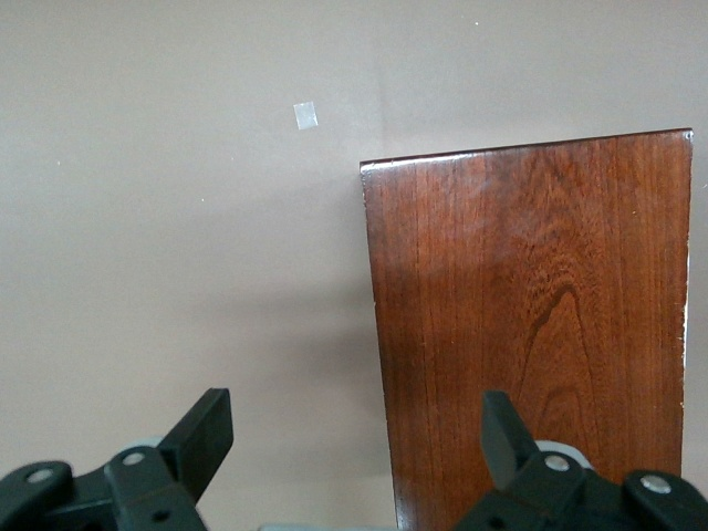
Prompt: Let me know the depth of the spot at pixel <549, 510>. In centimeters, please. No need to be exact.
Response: Approximately 9 centimeters.

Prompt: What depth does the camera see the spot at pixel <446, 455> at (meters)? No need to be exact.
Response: Approximately 0.37 meters.

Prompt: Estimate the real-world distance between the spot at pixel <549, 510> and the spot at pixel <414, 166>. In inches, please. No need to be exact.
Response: Approximately 11 inches.

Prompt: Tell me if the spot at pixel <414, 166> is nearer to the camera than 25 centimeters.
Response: Nope.

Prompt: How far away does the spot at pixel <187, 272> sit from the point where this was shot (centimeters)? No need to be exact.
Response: Approximately 56 centimeters.

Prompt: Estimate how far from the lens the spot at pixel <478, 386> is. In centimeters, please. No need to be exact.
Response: Approximately 36 centimeters.

